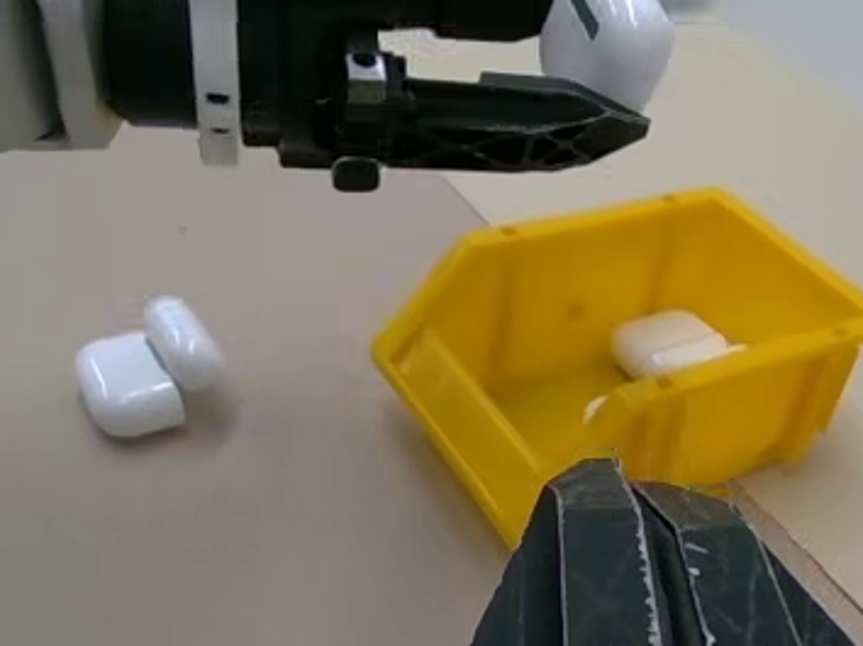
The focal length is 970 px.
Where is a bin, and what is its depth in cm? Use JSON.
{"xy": [635, 354], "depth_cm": 42.1}
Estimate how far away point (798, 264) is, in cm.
38.5
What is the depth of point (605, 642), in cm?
6.4
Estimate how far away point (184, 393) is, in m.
0.39
